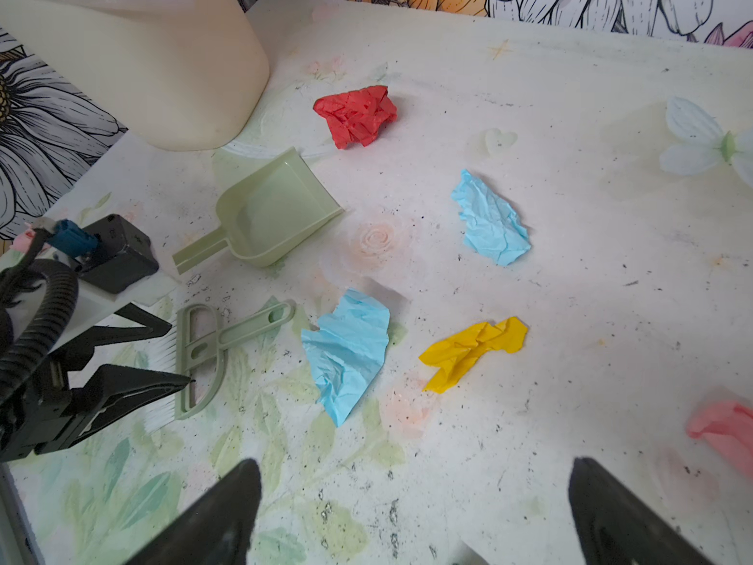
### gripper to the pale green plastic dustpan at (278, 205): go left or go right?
Going by the photo, left.

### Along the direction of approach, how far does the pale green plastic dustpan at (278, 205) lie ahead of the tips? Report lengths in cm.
Approximately 31.9 cm.

